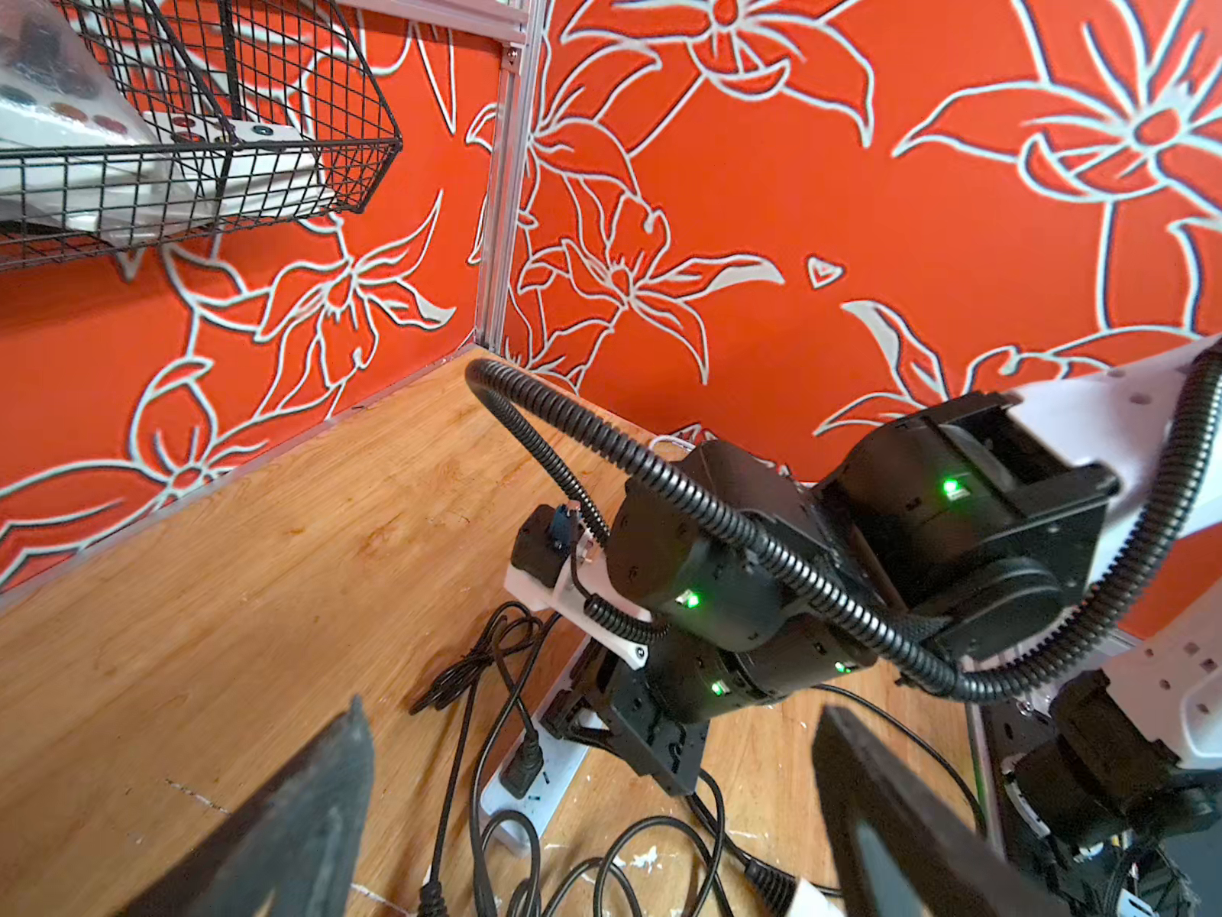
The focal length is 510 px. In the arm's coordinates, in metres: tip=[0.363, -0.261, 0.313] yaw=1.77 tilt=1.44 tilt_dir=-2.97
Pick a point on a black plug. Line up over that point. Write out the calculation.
Black plug: pixel (522, 769)
Where the gripper would land: below the picture
Offset right in the picture ≈ 0.007 m
Offset up in the picture ≈ 0.114 m
Picture right, in the arm's axes = (cos(yaw), sin(yaw)) = (cos(1.77), sin(1.77)) = (-0.198, 0.980)
Picture up, in the arm's axes = (-sin(yaw), cos(yaw)) = (-0.980, -0.198)
Move = offset right · picture right + offset up · picture up = 0.007 · (-0.198, 0.980) + 0.114 · (-0.980, -0.198) = (-0.113, -0.016) m
New position = tip + move = (0.363, -0.261) + (-0.113, -0.016) = (0.250, -0.277) m
Length of the move = √((-0.113)² + (-0.016)²) = 0.114 m
Lined up already (within 0.02 m)? 0.114 ≥ 0.02, so no
